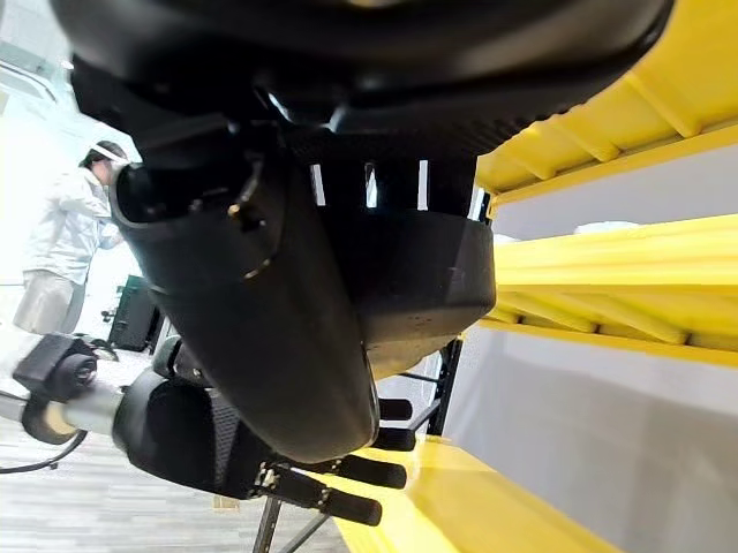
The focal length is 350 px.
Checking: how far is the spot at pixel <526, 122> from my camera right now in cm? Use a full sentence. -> In this image, the depth of the spot at pixel <526, 122> is roughly 6.0 cm.
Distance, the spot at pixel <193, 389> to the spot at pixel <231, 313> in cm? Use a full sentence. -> The actual distance between the spot at pixel <193, 389> and the spot at pixel <231, 313> is close to 21.0 cm.
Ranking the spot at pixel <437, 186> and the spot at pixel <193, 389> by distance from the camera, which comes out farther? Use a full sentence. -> Of the spot at pixel <437, 186> and the spot at pixel <193, 389>, the one farther from the camera is the spot at pixel <193, 389>.
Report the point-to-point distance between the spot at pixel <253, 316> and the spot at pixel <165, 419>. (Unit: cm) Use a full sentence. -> The Euclidean distance from the spot at pixel <253, 316> to the spot at pixel <165, 419> measures 22.3 cm.
